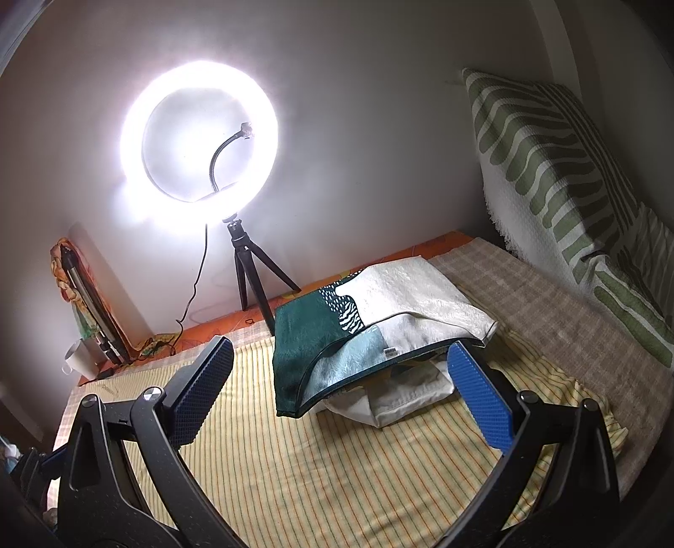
How far does the camera sit from the point at (406, 375)? Tell me briefly.
The distance from the camera to the point at (406, 375) is 273 millimetres.

Find the distance between the point at (394, 333) and the camera. Tell me briefly.
Seen from the camera, the point at (394, 333) lies at a depth of 296 millimetres.

Can you tell how far the point at (454, 313) is from the camera? Tell me briefly.
From the viewpoint of this photo, the point at (454, 313) is 298 millimetres away.

Estimate the real-world distance between the point at (394, 333) and the point at (260, 339). Tell me briefly.
The real-world distance between the point at (394, 333) and the point at (260, 339) is approximately 249 millimetres.

Relative to the point at (329, 484), how far back does the point at (322, 334) sit? Tell me briefly.
In this image, the point at (322, 334) is behind the point at (329, 484) by roughly 115 millimetres.

What's the camera's distance to the point at (493, 176)? Tell me briefly.
Measured from the camera, the point at (493, 176) is 459 millimetres away.

